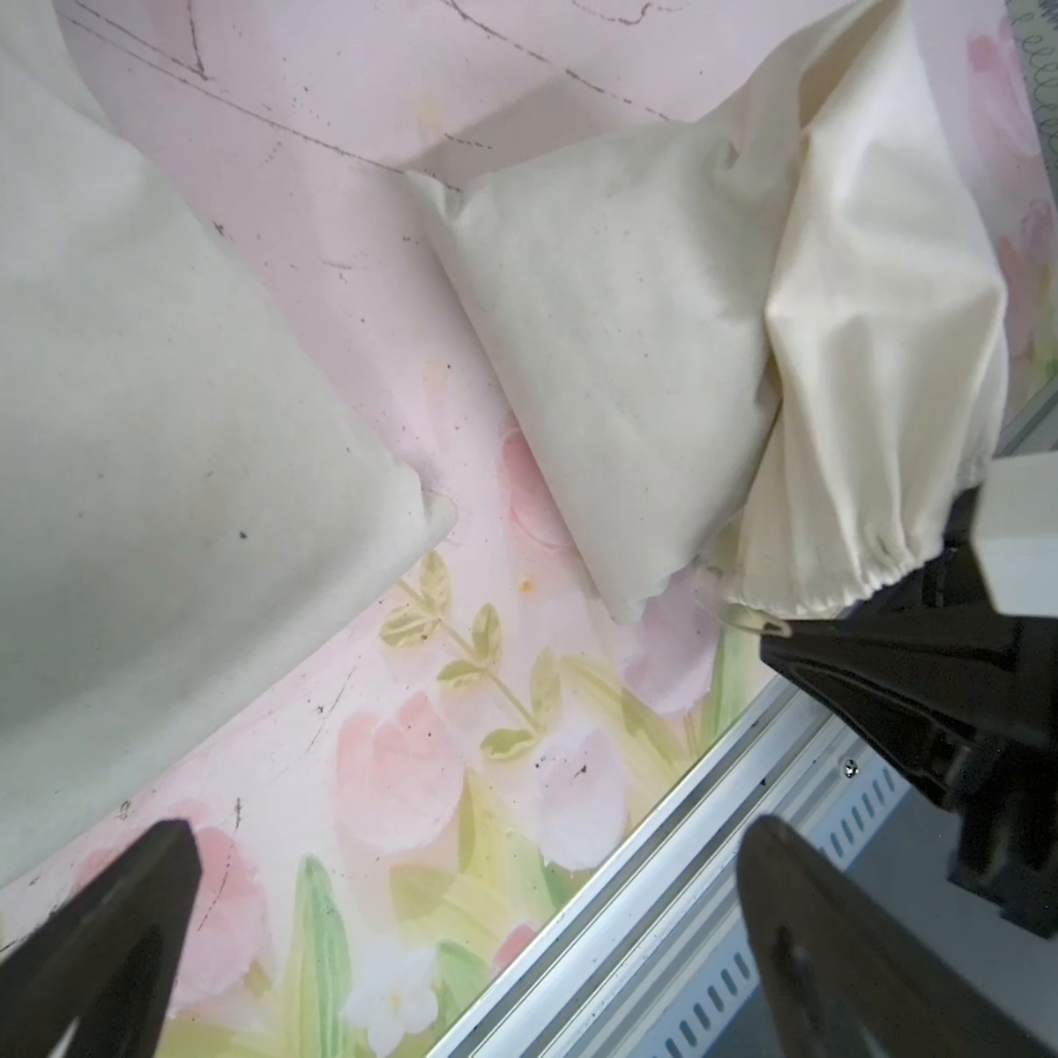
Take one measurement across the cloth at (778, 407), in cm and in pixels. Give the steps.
Real size ≈ 15.7 cm
Edges: (668, 123), (854, 600)
Size in the image = √((854 - 668)² + (600 - 123)²) = 512 px
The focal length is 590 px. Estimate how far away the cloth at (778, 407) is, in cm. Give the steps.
Distance from the camera = focal length × real size / size in the image = 590 × 15.7 / 512 = 18.1 cm
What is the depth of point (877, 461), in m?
0.18
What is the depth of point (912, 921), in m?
0.39
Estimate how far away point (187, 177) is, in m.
0.21
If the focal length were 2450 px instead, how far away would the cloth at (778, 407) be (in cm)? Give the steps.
Distance from the camera = focal length × real size / size in the image = 2450 × 15.7 / 512 = 75.1 cm
